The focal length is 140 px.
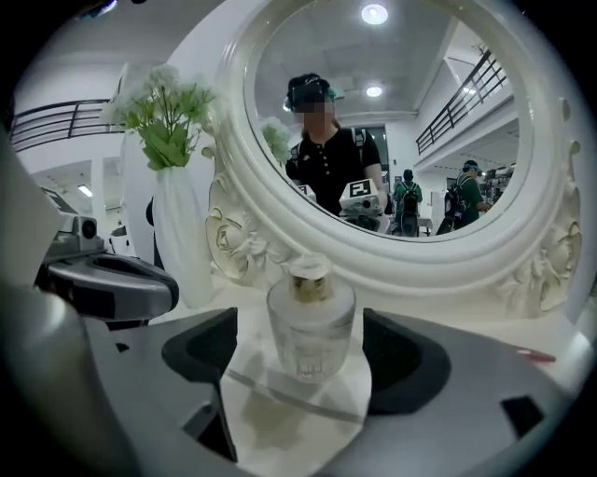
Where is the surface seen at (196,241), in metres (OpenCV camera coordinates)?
(-0.143, 0.001, 0.172)

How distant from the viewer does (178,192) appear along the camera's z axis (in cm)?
14.8

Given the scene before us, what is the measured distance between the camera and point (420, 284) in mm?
106

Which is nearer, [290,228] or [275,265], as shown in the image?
[290,228]

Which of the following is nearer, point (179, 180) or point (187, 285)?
point (179, 180)

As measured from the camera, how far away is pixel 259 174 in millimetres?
158

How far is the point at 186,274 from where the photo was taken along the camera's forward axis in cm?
17.1

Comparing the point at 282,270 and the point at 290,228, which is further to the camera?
the point at 282,270

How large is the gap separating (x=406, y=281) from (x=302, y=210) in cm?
12.7

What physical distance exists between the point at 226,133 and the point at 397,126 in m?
5.18

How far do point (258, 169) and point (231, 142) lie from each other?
0.07 metres

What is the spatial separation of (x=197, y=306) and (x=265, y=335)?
5.02 inches

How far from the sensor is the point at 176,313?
0.17 m

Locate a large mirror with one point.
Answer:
(392,265)

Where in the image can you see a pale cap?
[309, 269]

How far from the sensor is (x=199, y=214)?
17.7 centimetres

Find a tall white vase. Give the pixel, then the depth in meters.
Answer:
(177, 242), 0.156 meters

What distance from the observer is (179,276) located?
0.17 metres

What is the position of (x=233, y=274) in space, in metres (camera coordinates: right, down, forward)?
(-0.116, 0.060, 0.237)

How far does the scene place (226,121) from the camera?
6.25 inches
